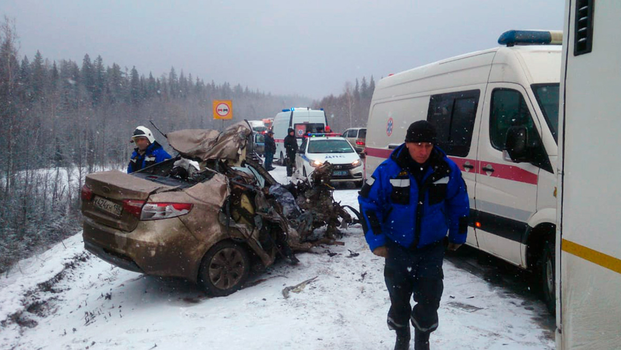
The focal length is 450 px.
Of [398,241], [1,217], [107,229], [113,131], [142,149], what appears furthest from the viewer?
[113,131]

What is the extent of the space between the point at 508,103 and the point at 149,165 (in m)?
4.81

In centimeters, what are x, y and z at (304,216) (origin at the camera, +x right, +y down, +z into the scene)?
(-9, 59, 635)

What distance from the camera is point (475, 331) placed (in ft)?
13.3

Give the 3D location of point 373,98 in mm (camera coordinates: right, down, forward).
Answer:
(1222, -1466, 8602)

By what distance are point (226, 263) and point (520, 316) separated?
3162mm

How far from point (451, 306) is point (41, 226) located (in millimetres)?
12965

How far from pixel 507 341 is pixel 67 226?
12931 mm

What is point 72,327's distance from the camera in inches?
187

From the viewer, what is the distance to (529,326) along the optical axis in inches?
161

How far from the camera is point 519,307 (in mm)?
4500

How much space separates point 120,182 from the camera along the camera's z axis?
5.00 meters

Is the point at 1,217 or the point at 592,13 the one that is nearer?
the point at 592,13

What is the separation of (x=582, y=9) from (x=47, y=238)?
1378 centimetres

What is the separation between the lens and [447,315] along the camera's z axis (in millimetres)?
4414

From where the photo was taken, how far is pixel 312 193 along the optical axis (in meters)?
6.88

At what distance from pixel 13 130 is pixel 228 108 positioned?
292 inches

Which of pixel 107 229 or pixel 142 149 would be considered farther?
pixel 142 149

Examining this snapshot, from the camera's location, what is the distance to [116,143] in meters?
32.6

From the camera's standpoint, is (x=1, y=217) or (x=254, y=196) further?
(x=1, y=217)

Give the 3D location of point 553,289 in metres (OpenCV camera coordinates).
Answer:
(2.29, 1.08, 4.21)

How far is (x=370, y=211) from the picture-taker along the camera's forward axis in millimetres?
3268

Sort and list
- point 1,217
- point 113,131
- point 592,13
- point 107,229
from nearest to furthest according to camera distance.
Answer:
point 592,13, point 107,229, point 1,217, point 113,131
